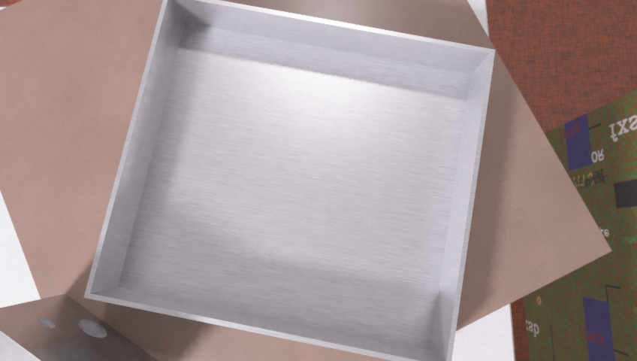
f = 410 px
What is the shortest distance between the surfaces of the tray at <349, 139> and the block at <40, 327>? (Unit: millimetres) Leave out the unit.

24

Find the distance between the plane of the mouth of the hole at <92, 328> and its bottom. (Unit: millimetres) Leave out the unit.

8

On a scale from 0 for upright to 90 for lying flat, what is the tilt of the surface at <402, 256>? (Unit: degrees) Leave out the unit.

90

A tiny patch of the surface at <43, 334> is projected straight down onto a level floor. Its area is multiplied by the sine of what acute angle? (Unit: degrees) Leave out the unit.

0

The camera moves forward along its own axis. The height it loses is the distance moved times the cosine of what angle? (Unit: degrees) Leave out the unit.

8

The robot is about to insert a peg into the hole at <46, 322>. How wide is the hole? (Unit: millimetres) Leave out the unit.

11

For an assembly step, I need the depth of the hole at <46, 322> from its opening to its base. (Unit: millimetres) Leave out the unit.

4

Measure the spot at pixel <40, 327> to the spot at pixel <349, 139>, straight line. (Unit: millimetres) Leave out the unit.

256

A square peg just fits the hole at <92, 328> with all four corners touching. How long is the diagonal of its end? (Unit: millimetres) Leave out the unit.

22

